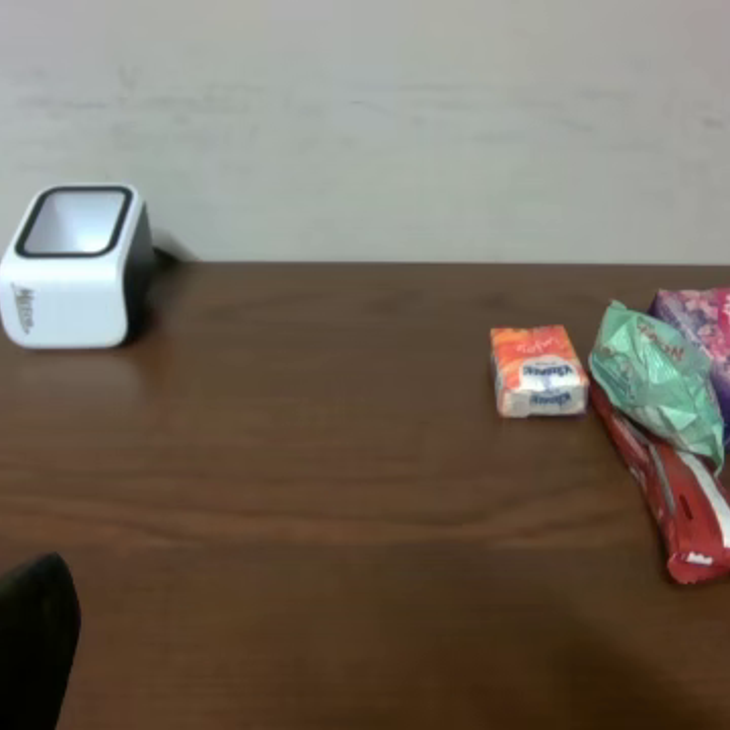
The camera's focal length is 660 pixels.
tool tip to the red packet @ [702, 520]: 26 centimetres
